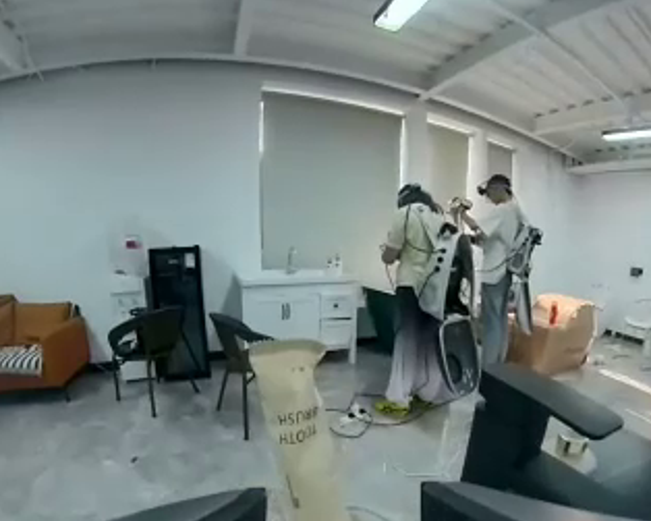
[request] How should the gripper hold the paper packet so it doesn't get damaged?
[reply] Grip it gently around the middle so the paper doesn't crumple or tear.
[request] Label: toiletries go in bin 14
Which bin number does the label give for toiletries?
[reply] The label says toiletries go in bin 14.
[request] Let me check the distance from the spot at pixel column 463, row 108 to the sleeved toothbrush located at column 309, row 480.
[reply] Roughly 14.0 feet in a straight line.
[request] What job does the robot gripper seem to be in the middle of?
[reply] Handling a packaged toothbrush
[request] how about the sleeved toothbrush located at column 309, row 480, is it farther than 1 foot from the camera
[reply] no
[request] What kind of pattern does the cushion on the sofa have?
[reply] It has black and white stripes.
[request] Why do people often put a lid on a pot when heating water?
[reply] A lid traps heat and steam, so the water boils sooner.
